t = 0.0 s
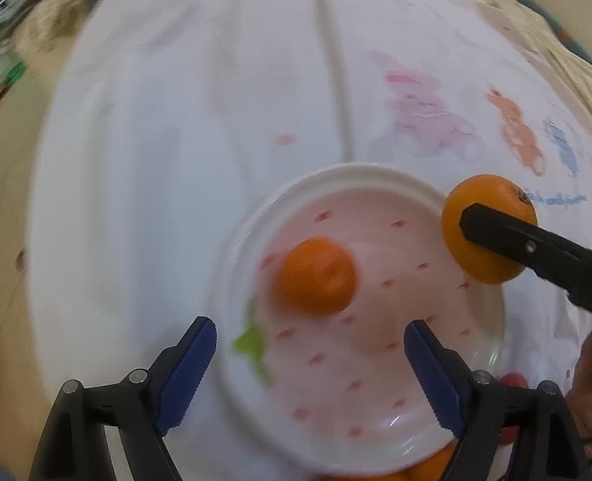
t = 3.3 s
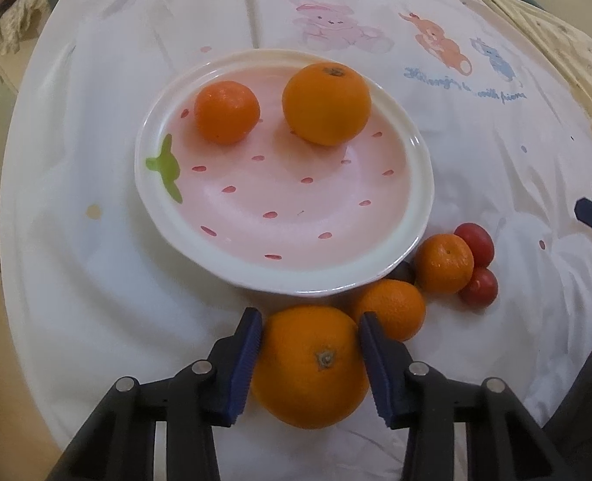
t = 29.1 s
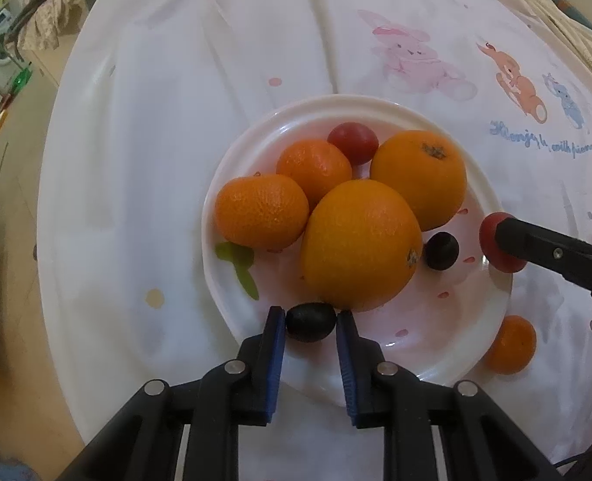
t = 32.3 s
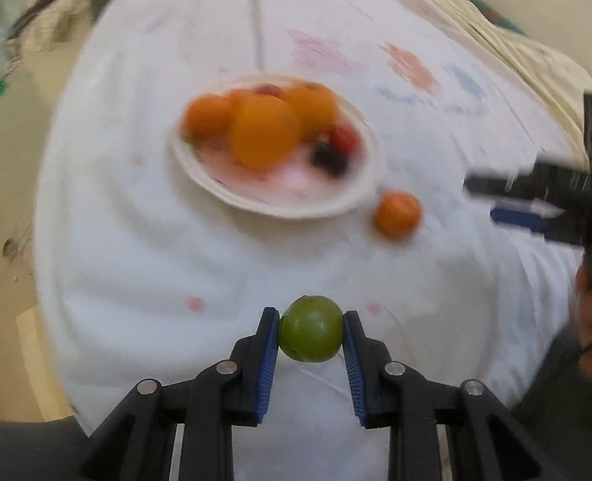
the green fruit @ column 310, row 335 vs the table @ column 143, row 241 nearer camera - the green fruit
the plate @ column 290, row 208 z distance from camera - 20 centimetres
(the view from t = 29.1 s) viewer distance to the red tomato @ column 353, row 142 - 15 centimetres
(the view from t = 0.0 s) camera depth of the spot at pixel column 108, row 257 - 12 centimetres
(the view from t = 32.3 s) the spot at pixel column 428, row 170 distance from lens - 28 centimetres
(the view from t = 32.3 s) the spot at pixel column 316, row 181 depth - 25 centimetres
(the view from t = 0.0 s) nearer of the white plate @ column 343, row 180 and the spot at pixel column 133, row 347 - the spot at pixel column 133, row 347
